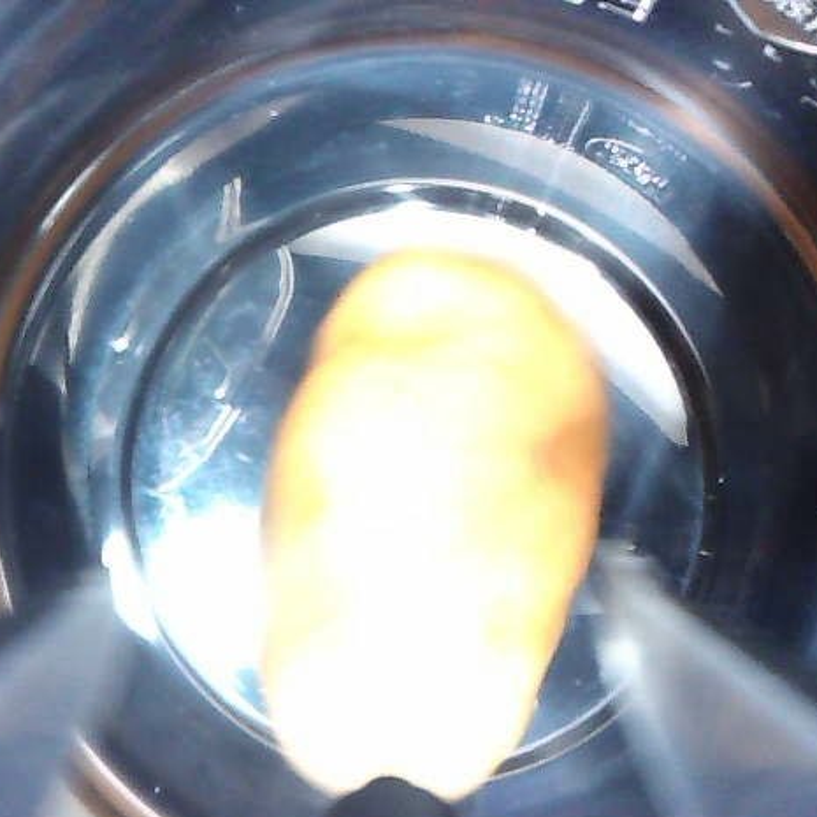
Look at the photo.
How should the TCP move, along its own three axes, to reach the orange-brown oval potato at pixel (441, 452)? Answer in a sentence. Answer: Travel 0.010 meters to the right, 0.024 meters up and 0.004 meters back.
